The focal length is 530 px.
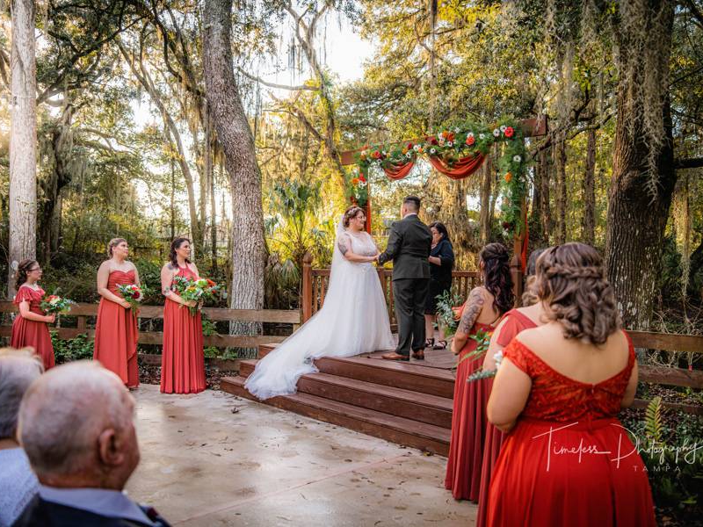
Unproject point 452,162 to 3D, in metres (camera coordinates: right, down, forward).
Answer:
(1.70, -1.70, 9.04)

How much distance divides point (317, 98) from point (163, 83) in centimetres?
471

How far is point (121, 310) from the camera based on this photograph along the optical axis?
720cm

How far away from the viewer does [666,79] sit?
5270 millimetres

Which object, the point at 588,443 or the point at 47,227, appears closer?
the point at 588,443

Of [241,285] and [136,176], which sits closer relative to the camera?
[241,285]

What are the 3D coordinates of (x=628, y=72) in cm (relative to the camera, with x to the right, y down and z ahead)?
(271, -187, 527)

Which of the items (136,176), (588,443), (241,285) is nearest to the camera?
(588,443)

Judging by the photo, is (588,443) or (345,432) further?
(345,432)

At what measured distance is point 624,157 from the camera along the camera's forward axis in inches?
261

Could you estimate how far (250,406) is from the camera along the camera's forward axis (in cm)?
692

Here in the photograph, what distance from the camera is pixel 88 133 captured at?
52.4 ft

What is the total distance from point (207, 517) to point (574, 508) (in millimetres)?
2622

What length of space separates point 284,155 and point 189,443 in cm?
1043

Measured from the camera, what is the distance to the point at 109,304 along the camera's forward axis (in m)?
7.19

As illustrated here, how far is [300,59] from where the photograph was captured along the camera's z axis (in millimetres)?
10092

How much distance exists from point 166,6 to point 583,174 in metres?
13.4

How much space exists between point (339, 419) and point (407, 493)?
2028mm

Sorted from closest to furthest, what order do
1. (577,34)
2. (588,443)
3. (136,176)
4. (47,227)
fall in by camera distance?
(588,443), (577,34), (47,227), (136,176)

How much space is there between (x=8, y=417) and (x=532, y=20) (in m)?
6.78

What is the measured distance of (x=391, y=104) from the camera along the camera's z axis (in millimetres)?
15886

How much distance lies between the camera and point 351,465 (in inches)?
188

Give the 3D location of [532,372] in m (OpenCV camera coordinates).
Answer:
(0.65, 0.39, 1.92)
